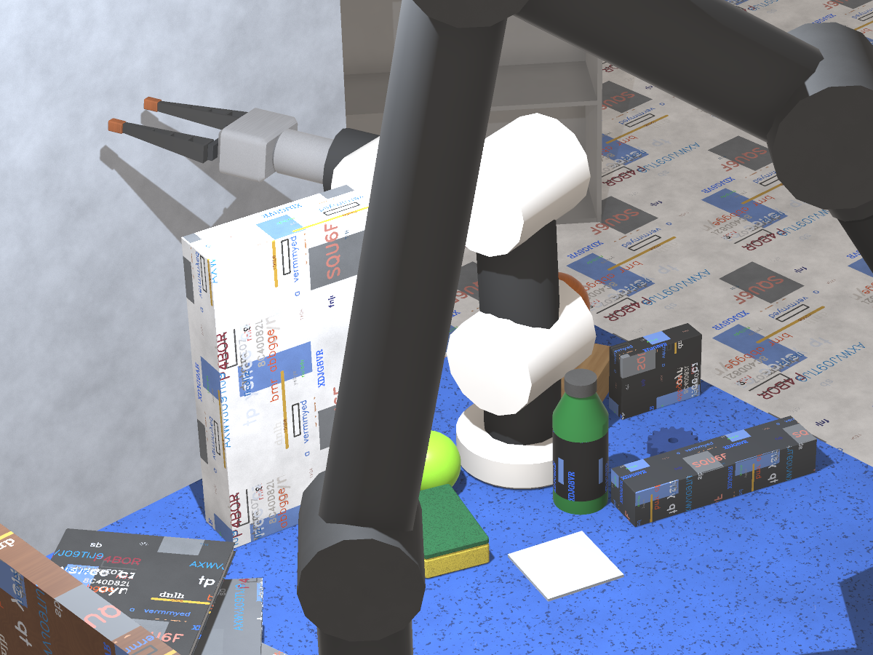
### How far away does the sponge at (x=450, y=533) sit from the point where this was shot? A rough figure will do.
2.4 m.

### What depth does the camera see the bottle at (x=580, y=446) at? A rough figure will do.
2.4 m.

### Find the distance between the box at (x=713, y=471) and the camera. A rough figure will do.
2.5 m.

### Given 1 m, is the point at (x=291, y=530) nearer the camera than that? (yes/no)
No.

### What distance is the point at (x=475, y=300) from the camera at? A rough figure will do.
4.3 m.

